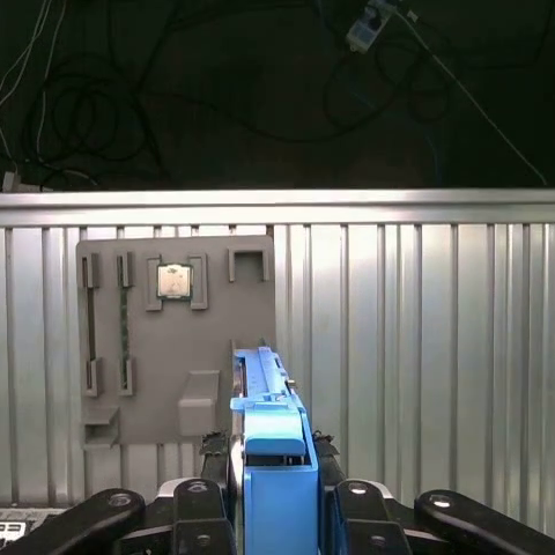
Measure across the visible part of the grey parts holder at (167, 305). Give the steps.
True size ≈ 19.9 cm
Edges: (81, 344), (274, 338)
Size in the image = sqrt((274 - 81)^2 + (344 - 338)^2) = 193 px
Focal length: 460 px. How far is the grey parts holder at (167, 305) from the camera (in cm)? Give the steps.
Depth = focal length * true size / size in the image = 460 * 19.9 / 193 = 47.4 cm
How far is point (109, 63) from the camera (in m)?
1.282
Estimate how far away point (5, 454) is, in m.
0.489
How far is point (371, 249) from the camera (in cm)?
48.7
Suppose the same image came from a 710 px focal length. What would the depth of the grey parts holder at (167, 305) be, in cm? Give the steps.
Depth = focal length * true size / size in the image = 710 * 19.9 / 193 = 73.2 cm
